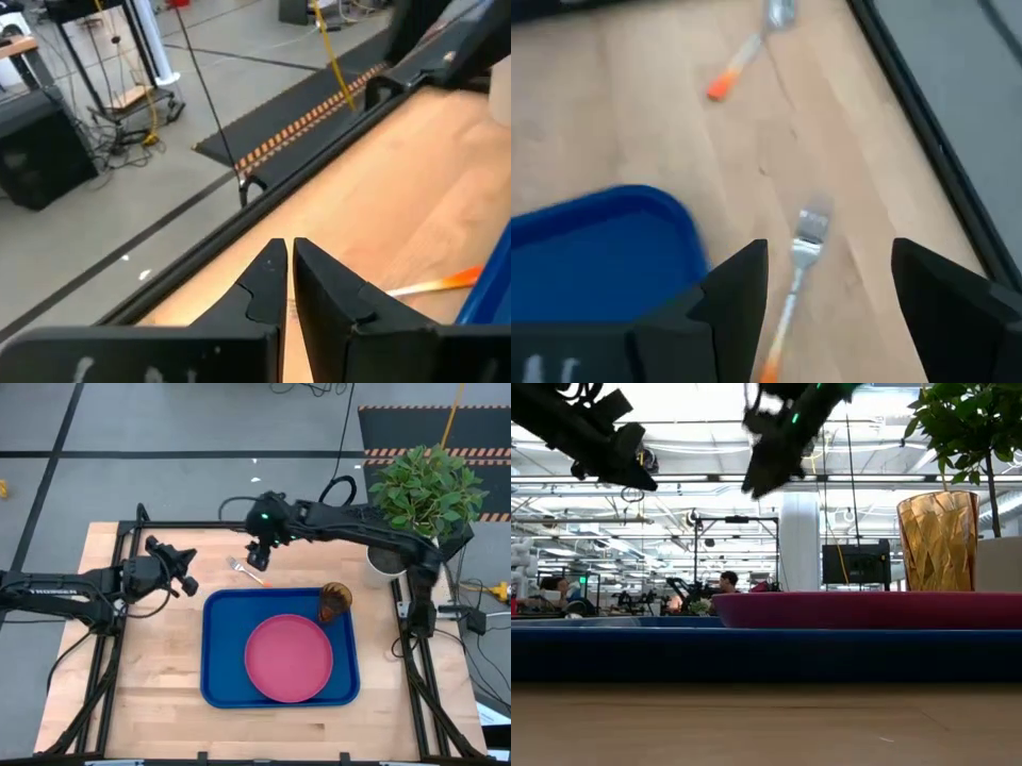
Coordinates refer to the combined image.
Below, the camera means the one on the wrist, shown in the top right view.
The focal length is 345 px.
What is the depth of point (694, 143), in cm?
34.5
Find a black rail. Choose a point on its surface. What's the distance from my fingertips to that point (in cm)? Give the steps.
Where the fingertips would meet: pixel (829, 252), depth ≈ 10.9 cm
Black rail: pixel (934, 149), depth ≈ 33.9 cm
Ahead = object depth - fingertip depth = 33.9 - 10.9 = 23.0 cm
Right of the fingertips ≈ 12.6 cm
Down from the fingertips ≈ -6.2 cm
Distance = √(ahead² + right² + down²) = √(23.0² + 12.6² + (-6.2)²) = 26.9 cm
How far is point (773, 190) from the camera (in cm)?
33.2
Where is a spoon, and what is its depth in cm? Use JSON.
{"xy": [752, 48], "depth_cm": 38.8}
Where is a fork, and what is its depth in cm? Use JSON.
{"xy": [800, 265], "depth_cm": 30.8}
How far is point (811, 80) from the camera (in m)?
0.378
